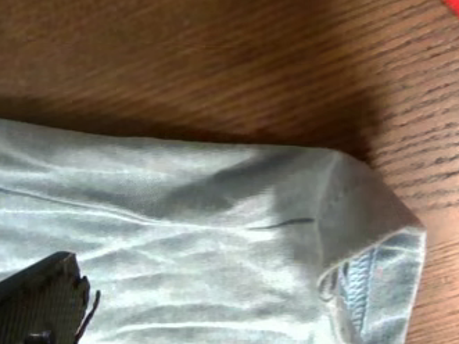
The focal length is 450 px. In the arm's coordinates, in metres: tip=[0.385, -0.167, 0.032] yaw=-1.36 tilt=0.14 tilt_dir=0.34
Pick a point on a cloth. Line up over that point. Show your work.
Cloth: pixel (246, 244)
Where the gripper would land: (292, 193)
Error right in the picture ~ -0.014 m
Error up in the picture ~ -0.018 m
Picture right, in the arm's axes = (cos(yaw), sin(yaw)) = (cos(-1.36), sin(-1.36)) = (0.209, -0.978)
Picture up, in the arm's axes = (-sin(yaw), cos(yaw)) = (0.978, 0.209)
Move = error right * picture right + error up * picture up = -0.014 * (0.209, -0.978) + (-0.018) * (0.978, 0.209) = (-0.021, 0.010) m
New position = tip + move = (0.385, -0.167) + (-0.021, 0.010) = (0.364, -0.157) m
Distance to move = sqrt((-0.021)**2 + 0.010**2) = 0.023 m
Lined up before moving (within 0.02 m)? 0.023 >= 0.02, so no
